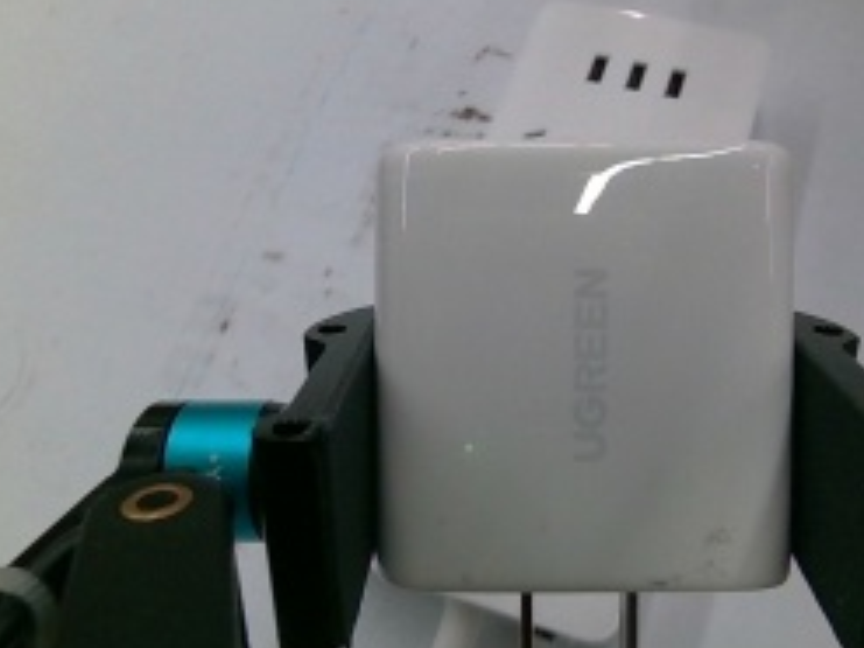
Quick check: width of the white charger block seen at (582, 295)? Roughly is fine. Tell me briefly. Around 0.05 m across.
